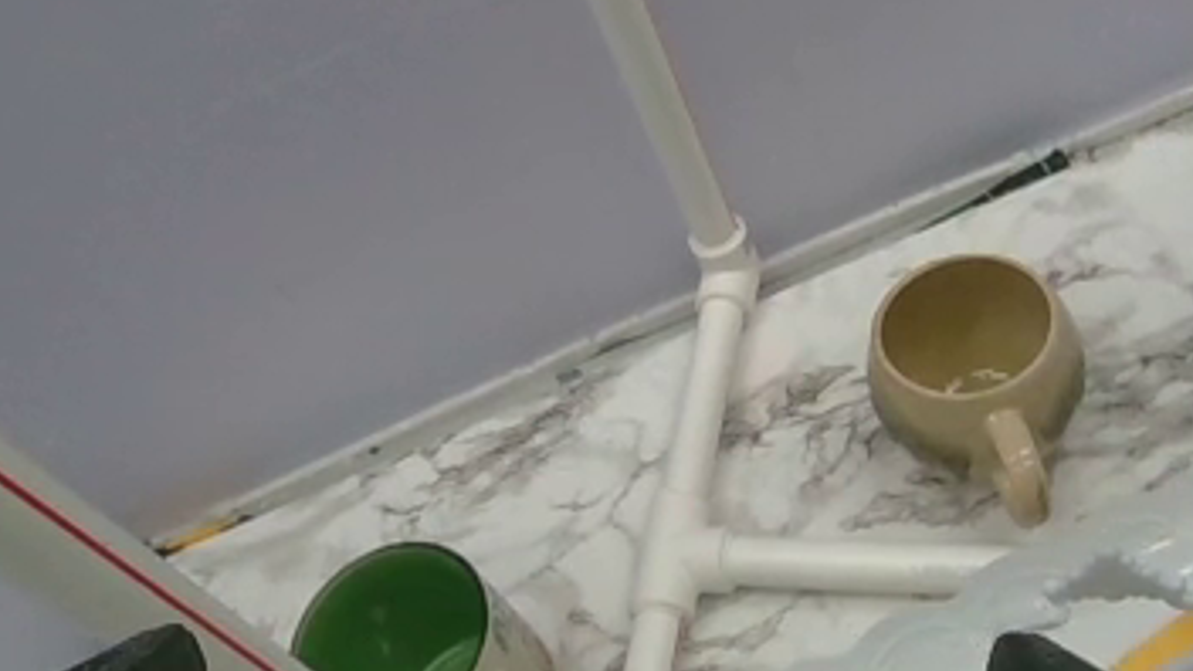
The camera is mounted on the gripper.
Operator: Which horizontal direction does the green-lined mug at pixel [411, 635] take toward the tan mug at pixel [974, 357] in this image, right or left?
Robot: Right.
Operator: with the green-lined mug at pixel [411, 635] as reference, is the tan mug at pixel [974, 357] up or down in the image
Robot: Up.
Operator: Is the width of the tan mug at pixel [974, 357] shorter than 1.8 inches? Write 1 for yes and 0 for no.
Robot: 0
